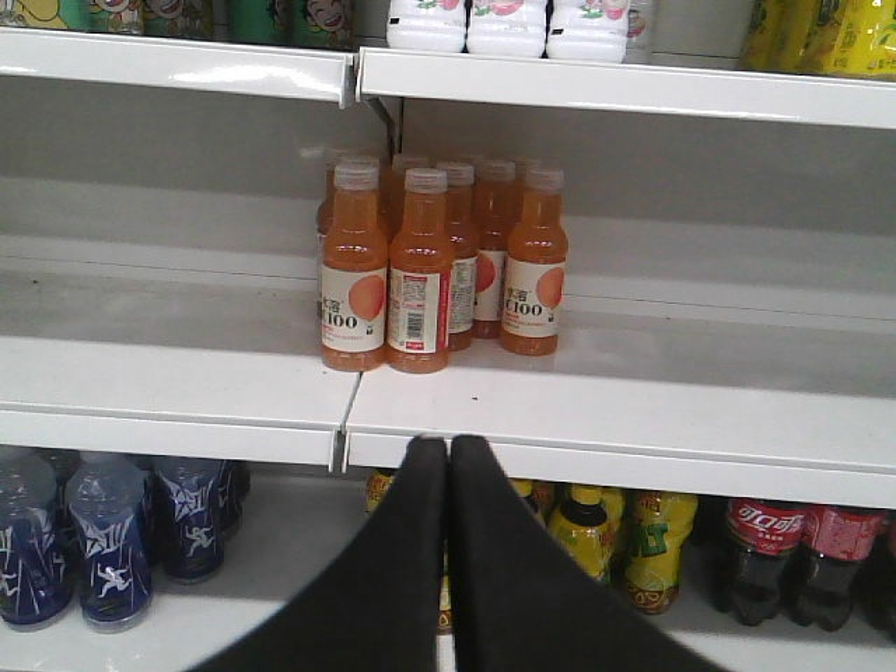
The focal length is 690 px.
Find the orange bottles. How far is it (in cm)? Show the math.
Location: (420, 266)
Edges: (417, 373), (425, 168)
Apparent span = sqrt((425 - 417)^2 + (373 - 168)^2) = 205 px
Physical span ≈ 19.6 cm
Depth = focal length * physical span / apparent span = 690 * 19.6 / 205 = 66.0 cm
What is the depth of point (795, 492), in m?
0.57
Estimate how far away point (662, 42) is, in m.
0.78
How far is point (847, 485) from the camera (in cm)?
57.3
